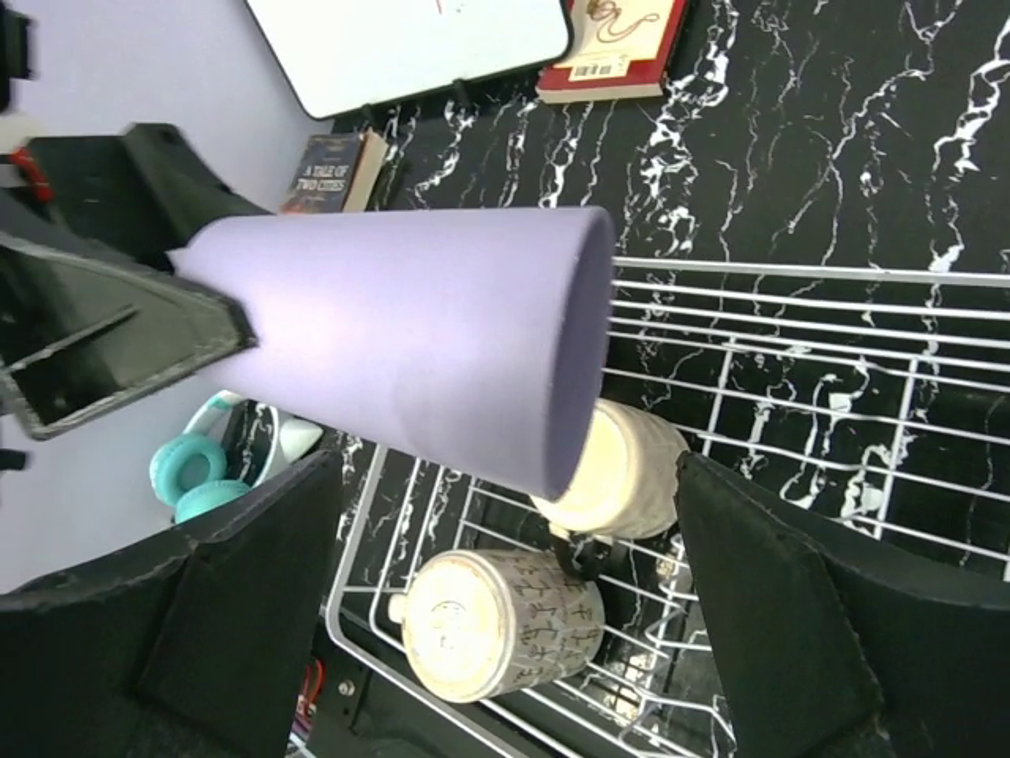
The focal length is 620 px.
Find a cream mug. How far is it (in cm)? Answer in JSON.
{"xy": [496, 622], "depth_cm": 35.0}
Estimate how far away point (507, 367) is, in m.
0.15
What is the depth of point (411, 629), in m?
0.38
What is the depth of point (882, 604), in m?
0.07
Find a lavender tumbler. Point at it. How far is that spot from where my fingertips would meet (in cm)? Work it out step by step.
Where the fingertips would meet: pixel (503, 466), depth ≈ 14.9 cm
Lavender tumbler: pixel (439, 335), depth ≈ 15.5 cm
Forward = object depth - fingertip depth = 15.5 - 14.9 = 0.6 cm
Right of the fingertips ≈ -1.6 cm
Down from the fingertips ≈ -3.2 cm
Straight-line distance = sqrt(forward^2 + right^2 + down^2) = sqrt(0.6^2 + (-1.6)^2 + (-3.2)^2) = 3.6 cm
